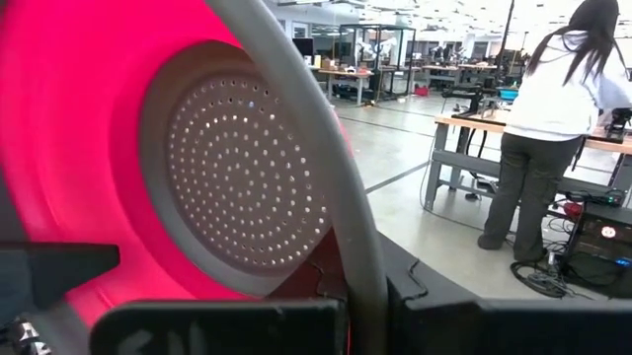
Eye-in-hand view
Prompt: Depth to point (x=613, y=100), please. Roughly is fine. Tell me briefly.
Response: Point (x=613, y=100) sits about 1.7 meters away.

Prompt: Depth to point (x=482, y=48), please. Roughly is fine. Tell me briefly.
Response: Point (x=482, y=48) sits about 4.9 meters away.

Prompt: Depth to point (x=412, y=31), please. Roughly is fine. Tell me briefly.
Response: Point (x=412, y=31) sits about 5.3 meters away.

Prompt: Depth to point (x=608, y=280), please. Roughly is fine. Tell me briefly.
Response: Point (x=608, y=280) sits about 1.8 meters away.

Prompt: So which is further, point (x=145, y=241) or point (x=44, y=80)? Tell me briefly.
Response: Point (x=145, y=241).

Prompt: Measure how far point (x=44, y=80) and point (x=145, y=241) are from each other. Roughly is fine. Tell me briefly.
Response: Roughly 0.1 meters.

